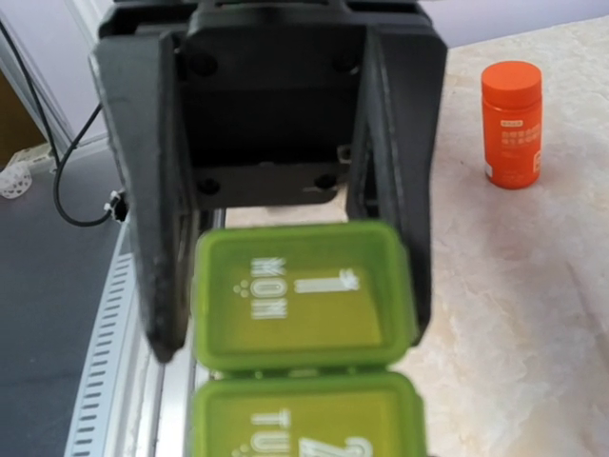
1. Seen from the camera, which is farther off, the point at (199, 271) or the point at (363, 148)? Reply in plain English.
Of the point at (199, 271) and the point at (363, 148), the one farther from the camera is the point at (363, 148).
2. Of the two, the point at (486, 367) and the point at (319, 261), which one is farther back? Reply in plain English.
Out of the point at (486, 367) and the point at (319, 261), the one further from the camera is the point at (486, 367).
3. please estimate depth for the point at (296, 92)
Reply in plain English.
Measured from the camera, the point at (296, 92) is 5.5 in away.
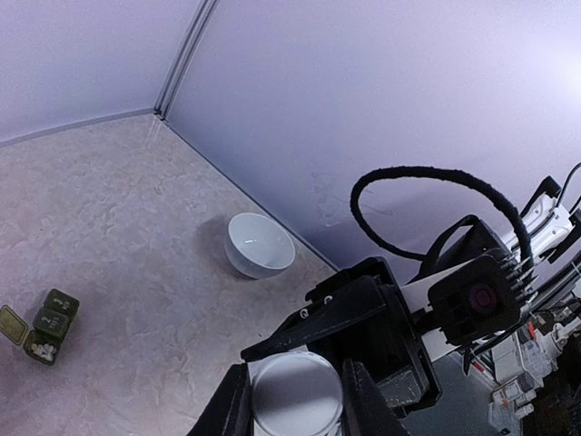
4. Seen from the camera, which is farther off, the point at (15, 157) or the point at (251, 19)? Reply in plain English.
Of the point at (15, 157) and the point at (251, 19), the one farther from the camera is the point at (251, 19).
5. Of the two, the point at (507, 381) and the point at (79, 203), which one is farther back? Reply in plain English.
Out of the point at (507, 381) and the point at (79, 203), the one further from the camera is the point at (507, 381).
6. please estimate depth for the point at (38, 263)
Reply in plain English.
Measured from the camera, the point at (38, 263) is 13.0 in away.
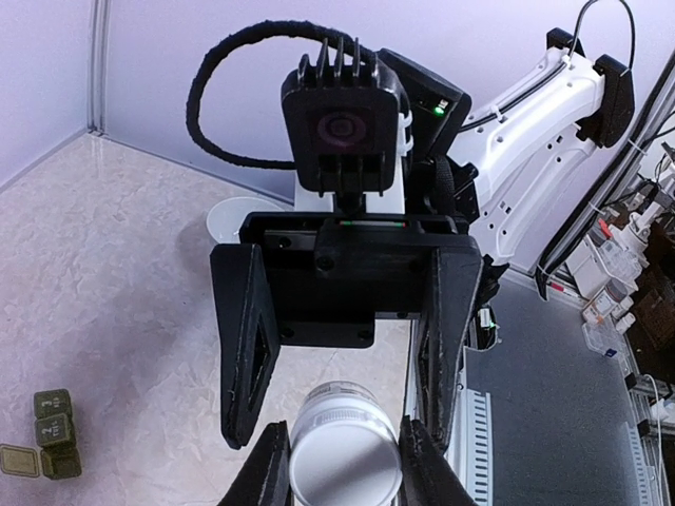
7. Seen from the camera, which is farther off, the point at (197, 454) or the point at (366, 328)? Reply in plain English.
Of the point at (197, 454) and the point at (366, 328), the one farther from the camera is the point at (197, 454).
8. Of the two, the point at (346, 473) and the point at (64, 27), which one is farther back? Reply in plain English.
Out of the point at (346, 473) and the point at (64, 27), the one further from the camera is the point at (64, 27).
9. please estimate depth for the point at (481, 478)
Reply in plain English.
Measured from the camera, the point at (481, 478) is 14.7 in away.
